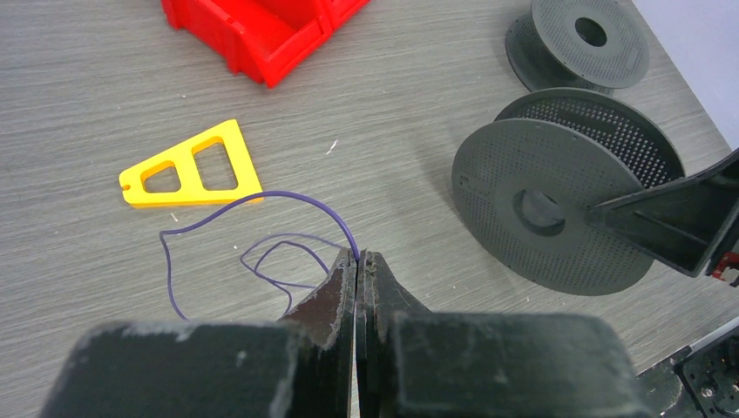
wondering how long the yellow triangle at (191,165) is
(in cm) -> The actual length of the yellow triangle at (191,165) is close to 12.5 cm.
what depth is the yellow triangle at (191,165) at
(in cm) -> The image puts the yellow triangle at (191,165) at a depth of 38.2 cm.
